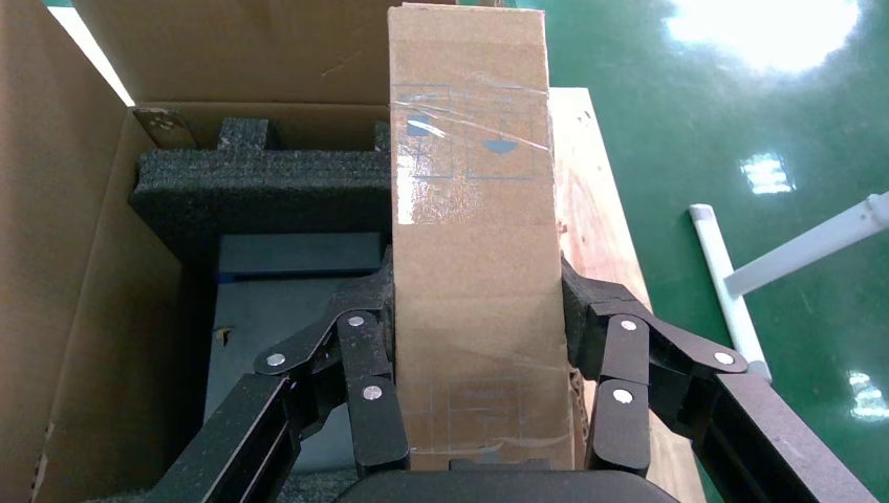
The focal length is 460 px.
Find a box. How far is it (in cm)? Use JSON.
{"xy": [479, 316], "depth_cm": 13.9}
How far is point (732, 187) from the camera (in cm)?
132.4
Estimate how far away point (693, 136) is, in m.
1.37
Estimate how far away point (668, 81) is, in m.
1.44
